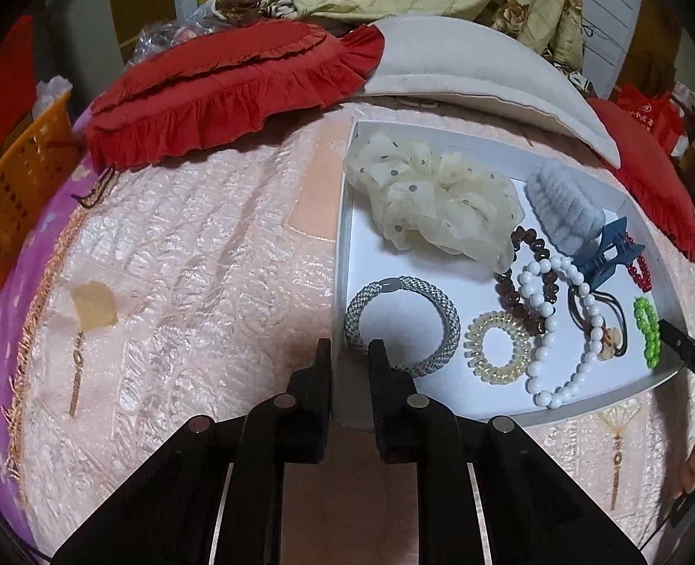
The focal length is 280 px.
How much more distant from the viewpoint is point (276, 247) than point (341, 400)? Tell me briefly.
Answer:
by 1.5in
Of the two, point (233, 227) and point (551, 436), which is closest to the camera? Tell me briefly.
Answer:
Looks like point (551, 436).
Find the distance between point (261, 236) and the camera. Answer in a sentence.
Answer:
I'd estimate 6.4in.
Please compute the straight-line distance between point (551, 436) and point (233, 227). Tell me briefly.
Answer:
Around 9.4in, point to point.
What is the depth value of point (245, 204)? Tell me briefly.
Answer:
Roughly 7.1in from the viewpoint.
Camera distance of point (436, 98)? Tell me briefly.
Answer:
Around 10.0in.
